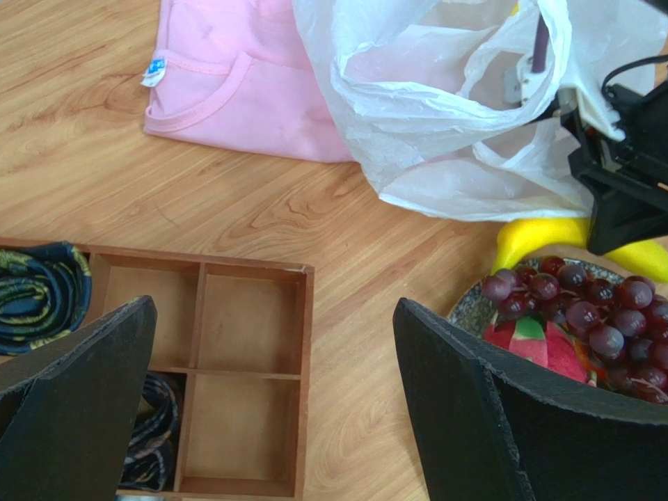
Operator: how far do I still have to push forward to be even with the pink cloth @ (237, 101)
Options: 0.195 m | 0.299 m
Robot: 0.299 m
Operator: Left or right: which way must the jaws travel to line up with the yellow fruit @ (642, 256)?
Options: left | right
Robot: right
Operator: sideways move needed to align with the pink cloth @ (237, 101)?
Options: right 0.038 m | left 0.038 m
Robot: left 0.038 m
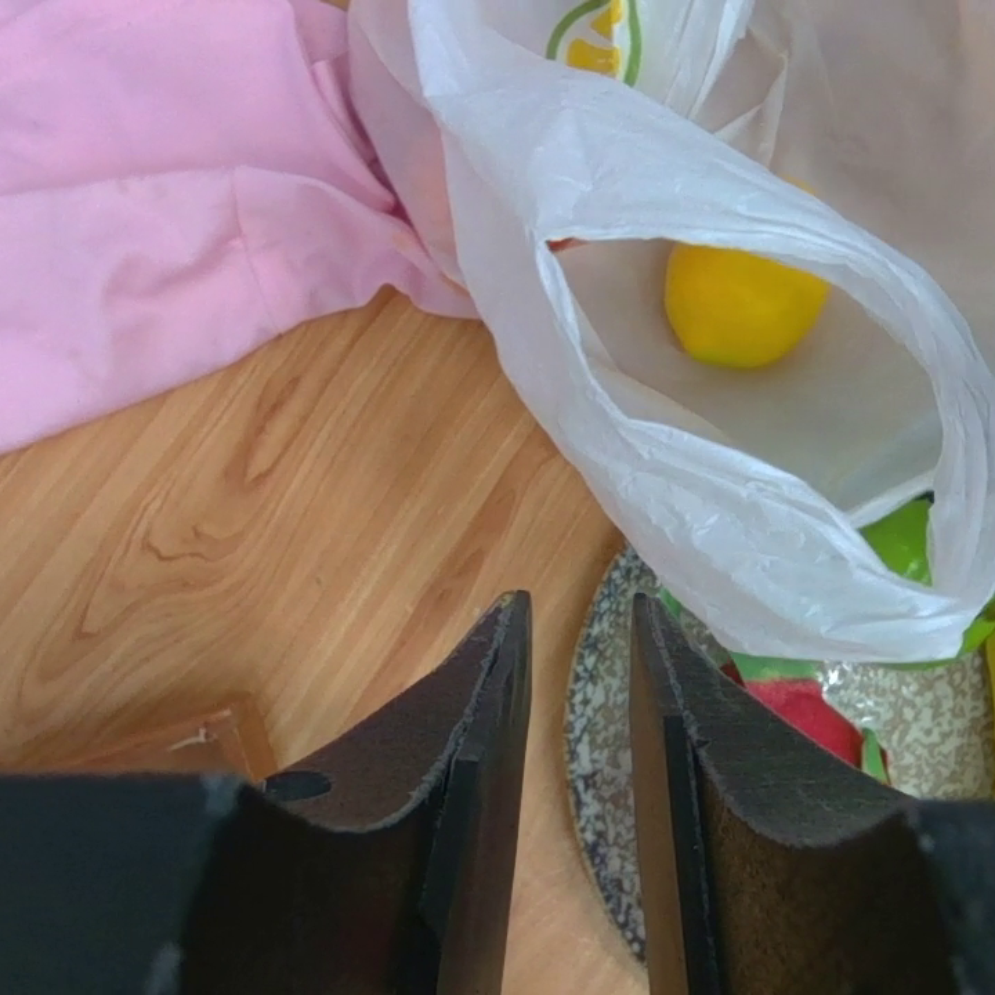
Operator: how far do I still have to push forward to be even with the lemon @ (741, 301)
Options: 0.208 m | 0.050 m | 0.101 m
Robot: 0.208 m
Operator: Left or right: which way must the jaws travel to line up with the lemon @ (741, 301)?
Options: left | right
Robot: right
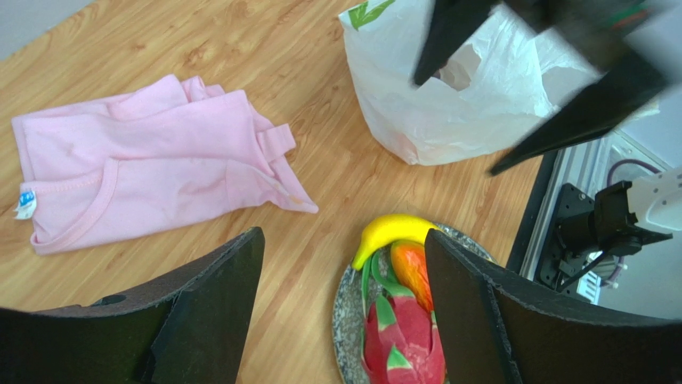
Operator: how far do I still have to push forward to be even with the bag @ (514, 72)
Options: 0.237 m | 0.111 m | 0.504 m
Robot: 0.237 m
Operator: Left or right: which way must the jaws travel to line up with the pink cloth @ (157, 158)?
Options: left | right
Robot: left
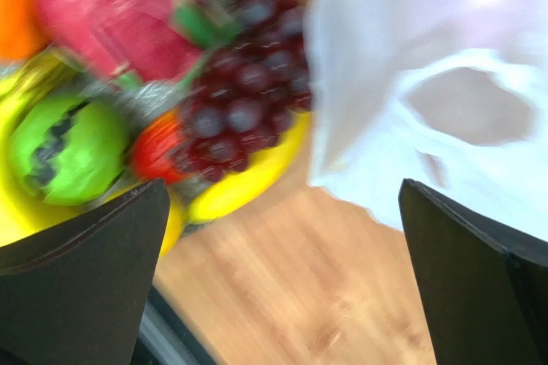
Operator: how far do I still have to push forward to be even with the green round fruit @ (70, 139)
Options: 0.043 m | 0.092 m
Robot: 0.092 m
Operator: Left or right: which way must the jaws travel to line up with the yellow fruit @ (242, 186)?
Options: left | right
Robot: left
